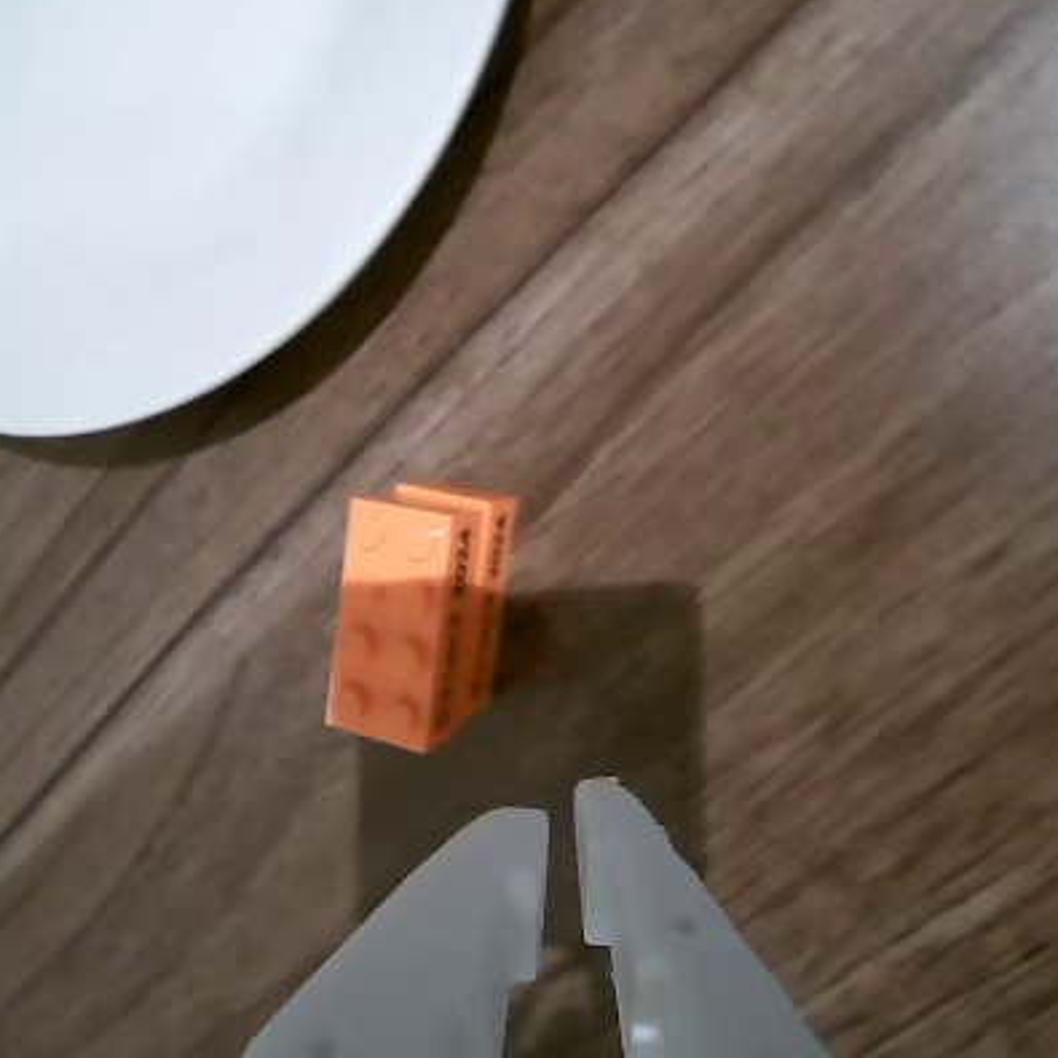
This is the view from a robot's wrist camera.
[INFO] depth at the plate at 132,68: 19cm
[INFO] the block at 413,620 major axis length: 4cm
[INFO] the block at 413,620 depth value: 14cm
